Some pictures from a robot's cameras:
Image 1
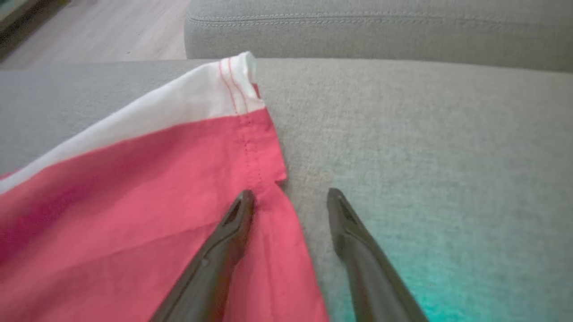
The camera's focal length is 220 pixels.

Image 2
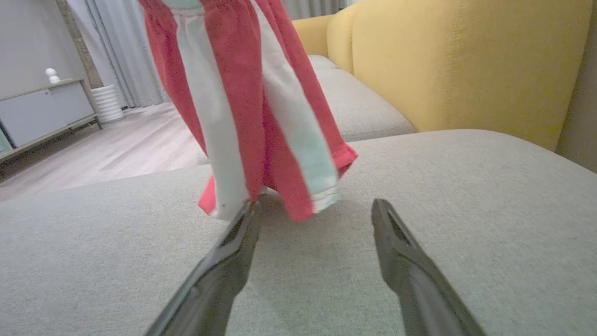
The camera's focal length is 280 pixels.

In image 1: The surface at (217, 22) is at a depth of 295 mm.
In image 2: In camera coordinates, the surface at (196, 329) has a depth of 61 mm.
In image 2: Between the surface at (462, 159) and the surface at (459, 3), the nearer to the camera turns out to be the surface at (462, 159).
